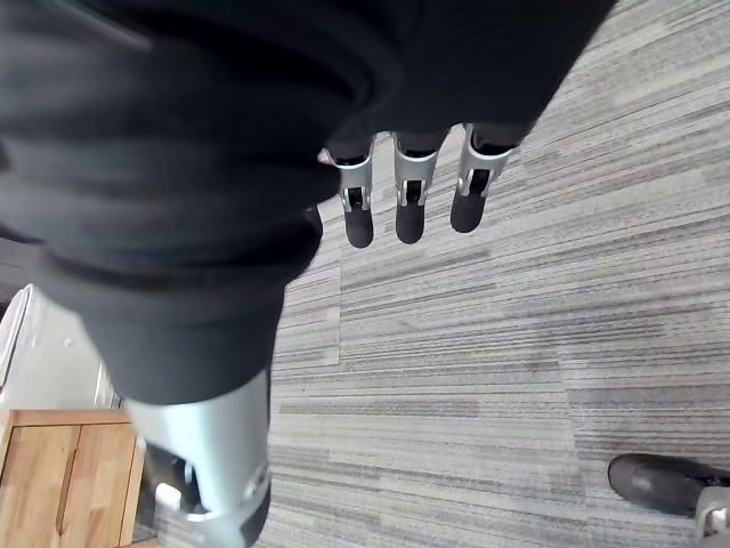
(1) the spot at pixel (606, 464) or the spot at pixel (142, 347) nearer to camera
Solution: The spot at pixel (142, 347).
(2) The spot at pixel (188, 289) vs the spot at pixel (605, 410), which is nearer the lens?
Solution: The spot at pixel (188, 289).
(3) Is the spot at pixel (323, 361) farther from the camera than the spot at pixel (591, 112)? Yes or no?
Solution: Yes.
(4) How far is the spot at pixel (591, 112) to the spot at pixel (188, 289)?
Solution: 742 mm.
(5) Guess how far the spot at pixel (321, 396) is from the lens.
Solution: 785 mm.
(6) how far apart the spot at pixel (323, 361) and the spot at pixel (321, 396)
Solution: 76 mm.
